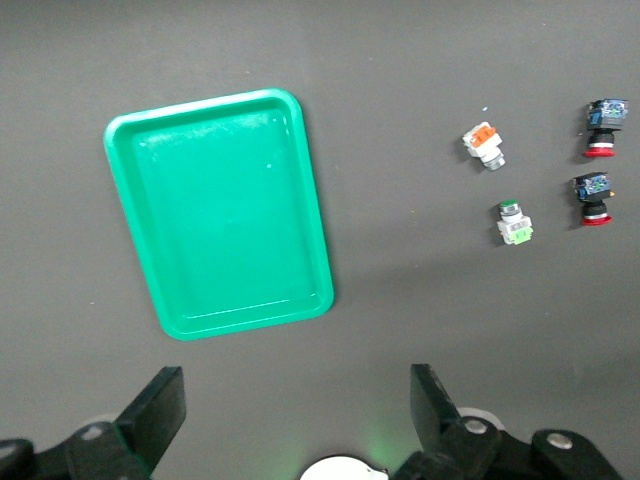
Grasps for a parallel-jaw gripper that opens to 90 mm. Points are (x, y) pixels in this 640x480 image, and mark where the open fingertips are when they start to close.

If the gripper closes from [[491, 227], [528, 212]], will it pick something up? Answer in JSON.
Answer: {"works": true}

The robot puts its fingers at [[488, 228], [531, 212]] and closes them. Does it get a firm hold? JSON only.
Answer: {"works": true}

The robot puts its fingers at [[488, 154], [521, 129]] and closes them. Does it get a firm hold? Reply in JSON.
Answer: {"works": false, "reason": "finger_hits_object"}

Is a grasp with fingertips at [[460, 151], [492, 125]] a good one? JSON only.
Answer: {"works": true}

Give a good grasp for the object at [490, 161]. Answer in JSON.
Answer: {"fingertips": [[464, 126], [499, 169]]}

